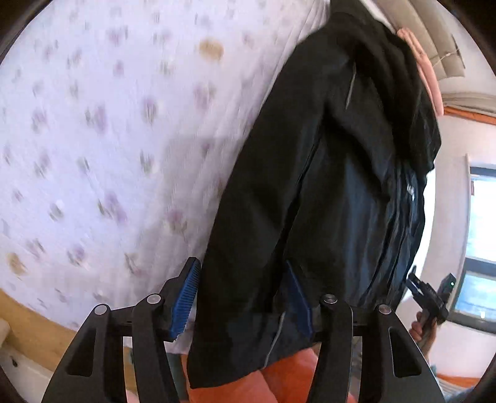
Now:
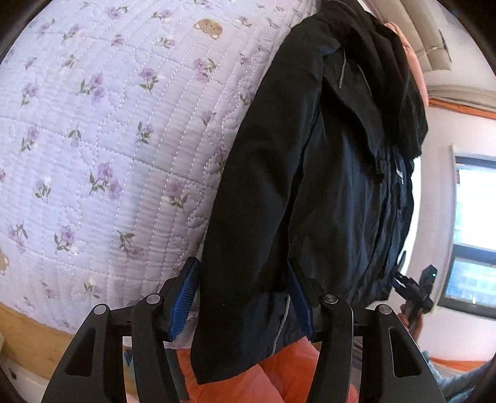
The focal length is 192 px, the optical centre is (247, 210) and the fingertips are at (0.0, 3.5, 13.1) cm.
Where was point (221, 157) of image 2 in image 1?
[220, 184]
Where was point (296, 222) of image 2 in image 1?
[292, 246]
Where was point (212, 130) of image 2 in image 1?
[212, 156]
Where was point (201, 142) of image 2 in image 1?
[201, 169]
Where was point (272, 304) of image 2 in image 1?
[265, 321]
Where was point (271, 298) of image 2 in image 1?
[264, 316]
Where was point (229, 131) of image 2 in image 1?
[229, 157]
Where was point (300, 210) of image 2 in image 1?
[297, 236]
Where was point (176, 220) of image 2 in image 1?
[176, 244]
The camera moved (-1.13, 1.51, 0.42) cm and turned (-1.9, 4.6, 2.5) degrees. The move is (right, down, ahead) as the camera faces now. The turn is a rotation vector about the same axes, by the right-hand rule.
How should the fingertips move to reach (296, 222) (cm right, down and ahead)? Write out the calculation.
In image 1: (292, 246)
Lens distortion: small
Without the rotation = (292, 246) rotated by (1.9, -4.6, -2.5) degrees = (277, 237)
Disparity in x = 277 − 296 = -19 px
Pixels from centre = 277 − 247 = 30 px
Depth = (focal length × move right − pixels from centre × move ahead) / disparity = (192 × (-1.13) − 30 × 0.42) / (-19) = (-216.96 − 12.6) / (-19) = -229.56 / (-19) = 12.1 cm
Right of the camera = (x − centre x) × depth / focal length = (296 − 247) × 12.1 / 192 = 3.1 cm
Down from the camera = (y − centre y) × depth / focal length = (222 − 210) × 12.1 / 192 = 0.8 cm
From the fingertips = (right, down, depth) − fingertips = (3.1, 0.8, 12.1) − (0.0, 3.5, 13.1) = (3.1, -2.7, -1.0) cm
If I closed now, would that point be between the fingertips? no
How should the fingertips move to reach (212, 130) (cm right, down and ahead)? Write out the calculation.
In image 1: (212, 156)
Lens distortion: too large to triangulate
Estimated depth ≈ 11.4 cm
Right of the camera ≈ -2.2 cm
Down from the camera ≈ -5.1 cm
From the fingertips = (right, down, depth) − fingertips = (-2.2, -5.1, 11.4) − (0.0, 3.5, 13.1) = (-2.2, -8.6, -1.7) cm
If I closed now, would that point be between the fingertips? no
